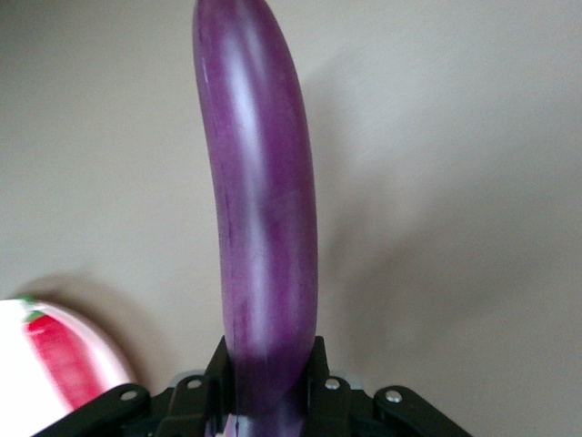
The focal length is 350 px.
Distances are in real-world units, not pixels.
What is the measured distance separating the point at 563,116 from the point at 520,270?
10.5 cm

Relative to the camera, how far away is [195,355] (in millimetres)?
303

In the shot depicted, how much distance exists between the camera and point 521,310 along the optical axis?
0.820 feet

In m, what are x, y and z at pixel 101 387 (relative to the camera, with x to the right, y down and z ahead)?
(-0.172, 0.147, 0.312)

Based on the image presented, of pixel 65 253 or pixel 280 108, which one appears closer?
pixel 280 108

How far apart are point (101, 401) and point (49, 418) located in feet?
1.054

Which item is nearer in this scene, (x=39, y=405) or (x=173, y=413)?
(x=173, y=413)

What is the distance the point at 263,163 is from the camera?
10.3cm

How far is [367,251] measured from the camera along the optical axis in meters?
0.262

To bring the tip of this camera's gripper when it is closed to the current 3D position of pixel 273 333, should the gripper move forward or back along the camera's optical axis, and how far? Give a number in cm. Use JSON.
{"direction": "back", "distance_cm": 4.8}

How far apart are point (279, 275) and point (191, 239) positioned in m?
0.190

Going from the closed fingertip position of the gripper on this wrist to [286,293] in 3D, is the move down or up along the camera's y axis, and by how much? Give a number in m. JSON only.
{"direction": "up", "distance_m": 0.039}

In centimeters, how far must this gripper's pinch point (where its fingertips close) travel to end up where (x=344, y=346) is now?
12.9

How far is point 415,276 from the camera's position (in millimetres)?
259

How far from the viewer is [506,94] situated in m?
0.229

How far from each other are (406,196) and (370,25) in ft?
0.389

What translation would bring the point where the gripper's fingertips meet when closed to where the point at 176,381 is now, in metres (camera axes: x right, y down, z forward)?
(-0.030, -0.007, -0.043)

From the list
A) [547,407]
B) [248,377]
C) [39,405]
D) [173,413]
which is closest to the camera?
[173,413]

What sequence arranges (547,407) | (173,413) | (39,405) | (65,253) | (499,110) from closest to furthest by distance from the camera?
1. (173,413)
2. (499,110)
3. (547,407)
4. (65,253)
5. (39,405)

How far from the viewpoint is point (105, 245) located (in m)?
0.299

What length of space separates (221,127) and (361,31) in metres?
0.181

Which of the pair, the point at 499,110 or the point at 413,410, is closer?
the point at 413,410

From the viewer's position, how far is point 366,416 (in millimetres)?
107

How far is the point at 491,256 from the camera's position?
0.811ft

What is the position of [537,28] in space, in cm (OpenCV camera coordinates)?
(15.3, -12.1, 21.9)

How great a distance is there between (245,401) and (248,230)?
63mm

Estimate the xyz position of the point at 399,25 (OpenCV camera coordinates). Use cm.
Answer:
(7.0, -13.1, 23.2)
